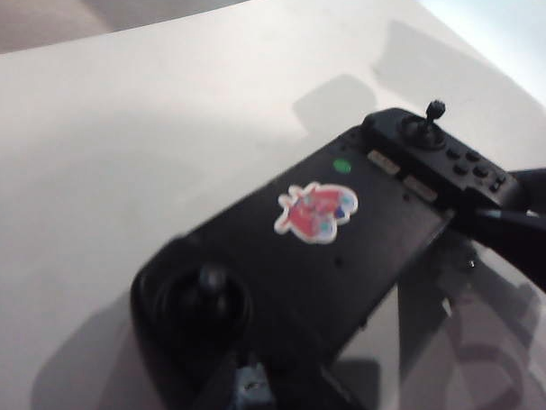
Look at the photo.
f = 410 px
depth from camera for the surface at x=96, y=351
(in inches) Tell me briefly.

It's roughly 6.6 in from the lens.

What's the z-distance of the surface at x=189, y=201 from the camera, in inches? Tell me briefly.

8.7 in.

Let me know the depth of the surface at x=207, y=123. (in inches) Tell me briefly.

The depth is 10.2 in.

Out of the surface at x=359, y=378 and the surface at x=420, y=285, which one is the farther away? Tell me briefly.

The more distant is the surface at x=420, y=285.

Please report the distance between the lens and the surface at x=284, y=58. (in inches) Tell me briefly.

About 12.8 in from the camera.

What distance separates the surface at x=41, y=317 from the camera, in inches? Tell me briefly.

6.6 in, roughly.

